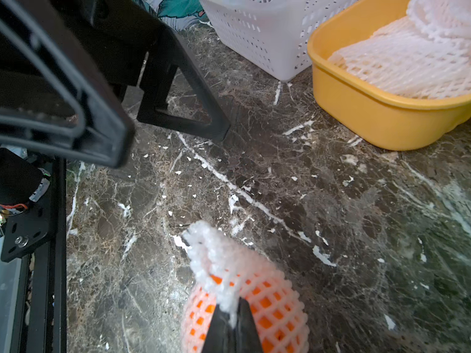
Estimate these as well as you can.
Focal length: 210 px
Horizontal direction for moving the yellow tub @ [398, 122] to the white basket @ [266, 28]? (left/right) Left
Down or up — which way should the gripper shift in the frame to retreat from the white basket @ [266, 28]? Down
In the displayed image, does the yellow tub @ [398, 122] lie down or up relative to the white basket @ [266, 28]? Down
